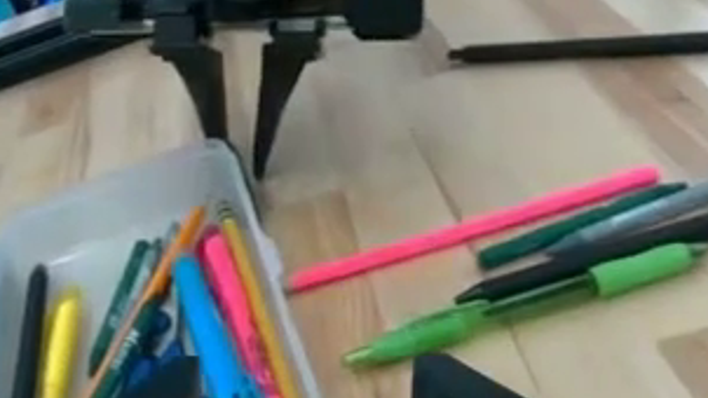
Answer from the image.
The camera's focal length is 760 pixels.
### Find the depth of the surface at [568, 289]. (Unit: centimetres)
Maybe 30.0 centimetres.

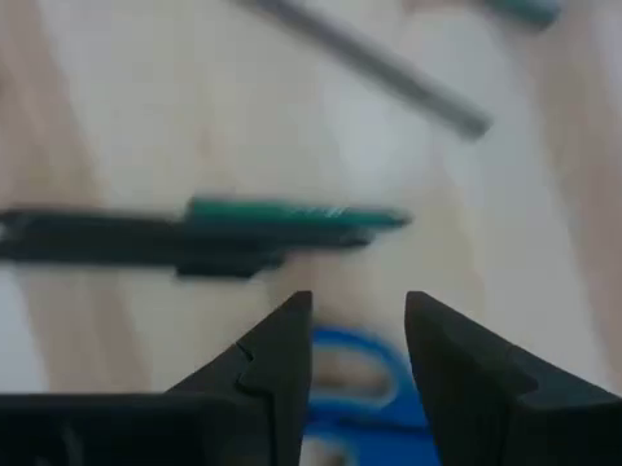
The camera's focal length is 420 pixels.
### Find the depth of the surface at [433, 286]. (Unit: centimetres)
Maybe 17.3 centimetres.

